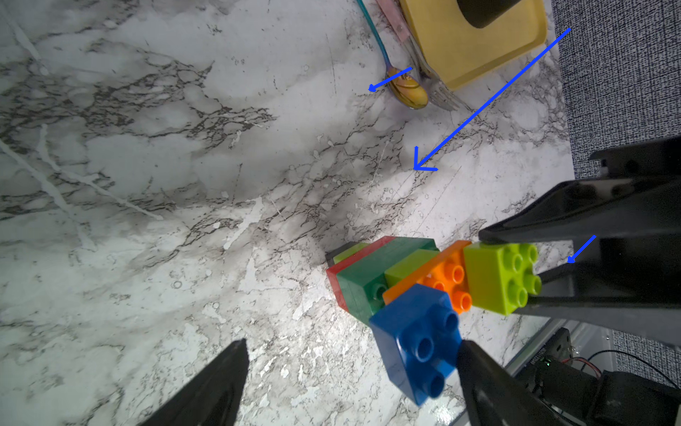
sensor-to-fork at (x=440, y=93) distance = 11 in.
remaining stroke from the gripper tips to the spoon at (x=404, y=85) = 9 in.
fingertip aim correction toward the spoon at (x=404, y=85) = 2 in right, 4 in up.
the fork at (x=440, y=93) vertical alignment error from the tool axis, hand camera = 3 in up.
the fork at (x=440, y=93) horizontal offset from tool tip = 4 in right.
